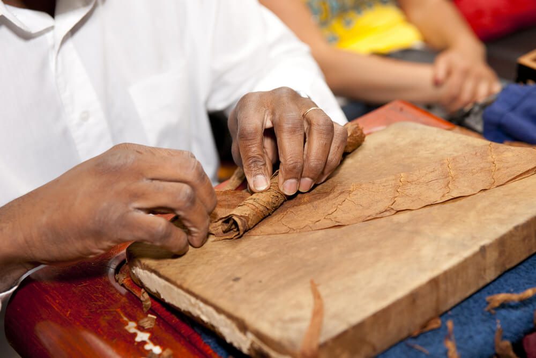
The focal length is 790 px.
Query: Need depth of the hand rolling cigar near (x=267, y=197) from the camera. Give it in centimeters. Just the number.
Result: 62.1
